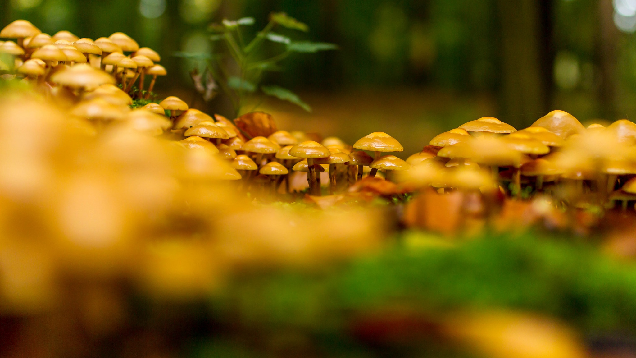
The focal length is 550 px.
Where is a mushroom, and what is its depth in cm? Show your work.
Pixel: (310, 155)
Edge pixels: (307, 141), (316, 195)
Apparent span = sqrt((316 - 307)^2 + (195 - 141)^2) = 55 px
Physical span ≈ 3.9 cm
Depth = focal length * physical span / apparent span = 550 * 3.9 / 55 = 39.0 cm
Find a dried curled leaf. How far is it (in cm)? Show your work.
Pixel: (256, 124)
Edge pixels: (234, 121), (276, 127)
Apparent span = sqrt((276 - 234)^2 + (127 - 121)^2) = 42 px
Physical span ≈ 3.9 cm
Depth = focal length * physical span / apparent span = 550 * 3.9 / 42 = 51.1 cm
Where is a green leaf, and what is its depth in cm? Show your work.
Pixel: (310, 46)
Edge pixels: (287, 47), (337, 46)
Apparent span = sqrt((337 - 287)^2 + (47 - 46)^2) = 50 px
Physical span ≈ 5.2 cm
Depth = focal length * physical span / apparent span = 550 * 5.2 / 50 = 57.2 cm
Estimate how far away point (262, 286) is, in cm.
20.4
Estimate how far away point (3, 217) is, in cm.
19.0
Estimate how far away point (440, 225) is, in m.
0.256
